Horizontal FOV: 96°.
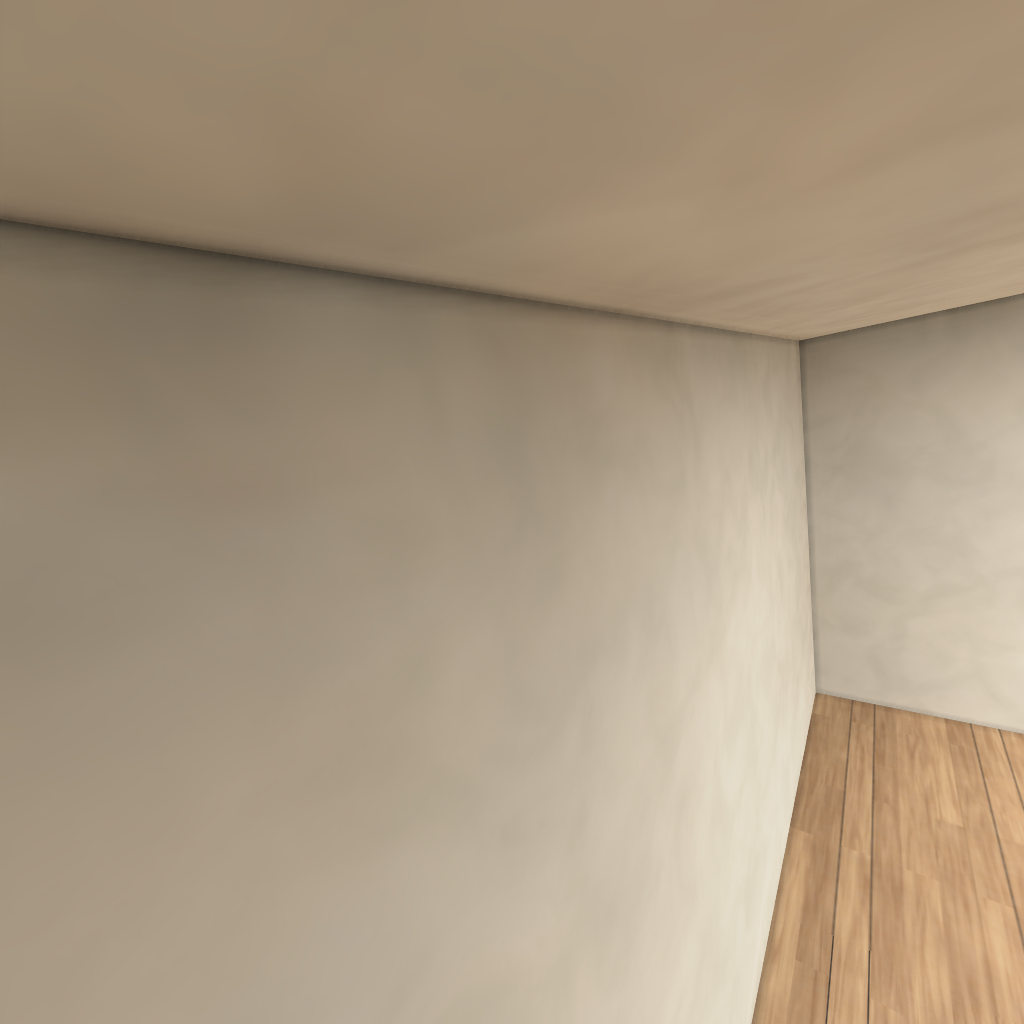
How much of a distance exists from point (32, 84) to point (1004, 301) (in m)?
4.20

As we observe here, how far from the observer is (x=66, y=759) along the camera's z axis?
0.34 meters

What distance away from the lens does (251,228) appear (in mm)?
391

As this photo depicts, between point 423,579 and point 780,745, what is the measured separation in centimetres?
290.9

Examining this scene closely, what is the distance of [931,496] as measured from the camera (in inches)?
124.89

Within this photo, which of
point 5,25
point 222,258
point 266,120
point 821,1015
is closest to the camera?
point 5,25

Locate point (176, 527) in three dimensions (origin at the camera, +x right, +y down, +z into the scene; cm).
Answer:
(-29.1, 1.3, 39.5)

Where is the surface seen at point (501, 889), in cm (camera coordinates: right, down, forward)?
(-1.7, 59.7, 72.2)

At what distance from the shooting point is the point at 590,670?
94.7 centimetres

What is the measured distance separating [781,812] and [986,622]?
6.759ft

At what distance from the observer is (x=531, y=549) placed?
2.603ft

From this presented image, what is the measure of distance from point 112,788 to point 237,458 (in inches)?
11.20

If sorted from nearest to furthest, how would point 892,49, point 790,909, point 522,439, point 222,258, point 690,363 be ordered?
point 892,49, point 222,258, point 522,439, point 690,363, point 790,909

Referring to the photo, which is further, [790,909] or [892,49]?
[790,909]

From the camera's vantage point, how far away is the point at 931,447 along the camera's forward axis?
3.11m

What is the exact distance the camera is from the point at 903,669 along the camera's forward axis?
3538mm

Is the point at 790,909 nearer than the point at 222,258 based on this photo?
No

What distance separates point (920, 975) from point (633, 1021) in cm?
204.7

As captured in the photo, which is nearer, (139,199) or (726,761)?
(139,199)

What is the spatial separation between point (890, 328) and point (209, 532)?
13.379 feet

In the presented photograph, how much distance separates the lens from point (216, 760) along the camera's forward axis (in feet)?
1.37

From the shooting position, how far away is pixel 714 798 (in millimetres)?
1617

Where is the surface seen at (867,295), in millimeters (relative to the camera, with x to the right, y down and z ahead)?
(1201, -731, 1542)
